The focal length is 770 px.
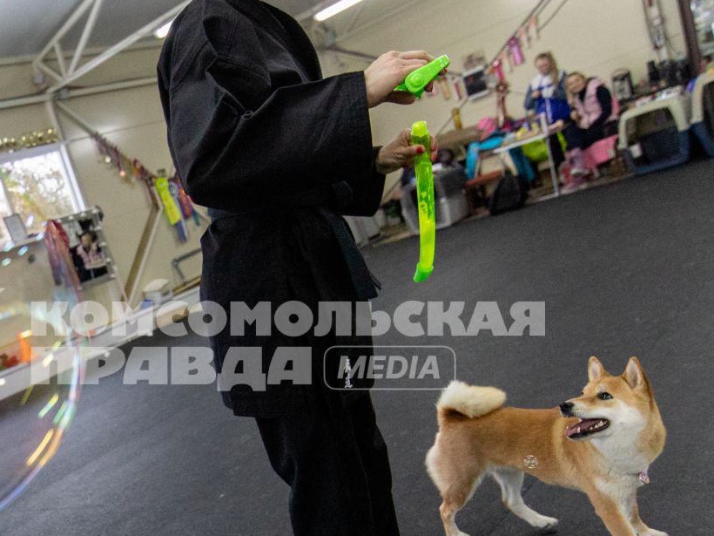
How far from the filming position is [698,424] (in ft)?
9.65

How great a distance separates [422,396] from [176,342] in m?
4.11

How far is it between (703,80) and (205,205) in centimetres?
970

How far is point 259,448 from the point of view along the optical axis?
398 centimetres

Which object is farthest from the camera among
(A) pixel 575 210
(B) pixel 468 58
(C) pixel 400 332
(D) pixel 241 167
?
(B) pixel 468 58

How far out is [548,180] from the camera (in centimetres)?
1187

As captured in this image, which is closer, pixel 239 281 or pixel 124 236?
pixel 239 281

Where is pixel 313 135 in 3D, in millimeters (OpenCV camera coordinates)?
(-78, -207, 1262)

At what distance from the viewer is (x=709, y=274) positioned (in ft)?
15.9

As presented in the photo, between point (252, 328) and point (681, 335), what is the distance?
2.99 meters

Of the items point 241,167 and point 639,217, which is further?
point 639,217

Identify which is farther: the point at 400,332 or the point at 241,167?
the point at 400,332

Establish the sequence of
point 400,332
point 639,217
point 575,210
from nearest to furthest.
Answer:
1. point 400,332
2. point 639,217
3. point 575,210

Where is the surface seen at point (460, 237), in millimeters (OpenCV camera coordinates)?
(1185, -337, 10062)

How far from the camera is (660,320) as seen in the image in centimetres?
427

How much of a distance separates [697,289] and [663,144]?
6202mm

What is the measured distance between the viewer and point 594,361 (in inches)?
80.9

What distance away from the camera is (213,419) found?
4.93 m

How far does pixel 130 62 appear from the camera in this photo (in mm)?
11592

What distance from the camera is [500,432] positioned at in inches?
88.9

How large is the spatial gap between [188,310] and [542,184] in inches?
387

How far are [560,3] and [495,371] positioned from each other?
961cm

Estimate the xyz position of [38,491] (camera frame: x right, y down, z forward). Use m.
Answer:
(-1.86, 1.31, 4.16)
